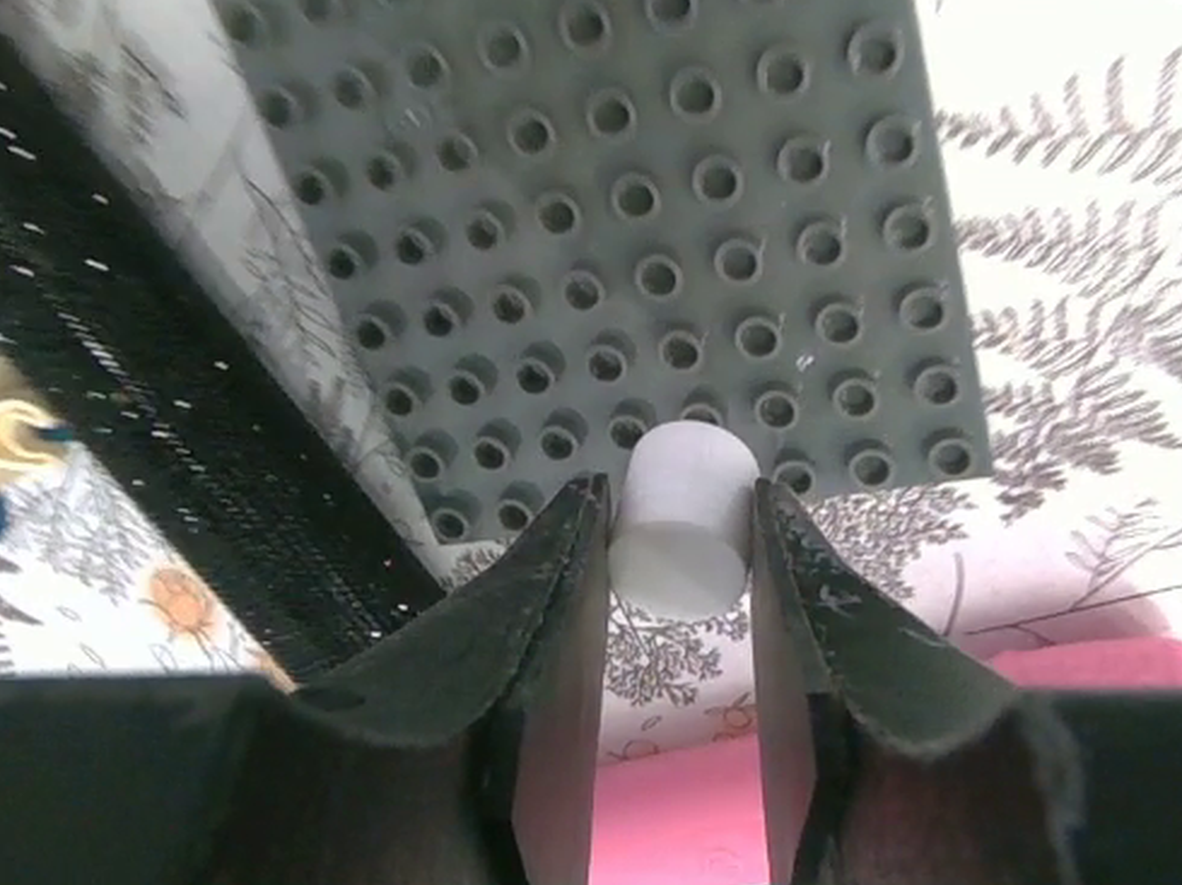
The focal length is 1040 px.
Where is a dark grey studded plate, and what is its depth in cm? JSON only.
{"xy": [594, 102], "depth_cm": 18.8}
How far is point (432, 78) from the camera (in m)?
0.19
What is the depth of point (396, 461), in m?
0.25
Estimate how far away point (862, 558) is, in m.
0.23
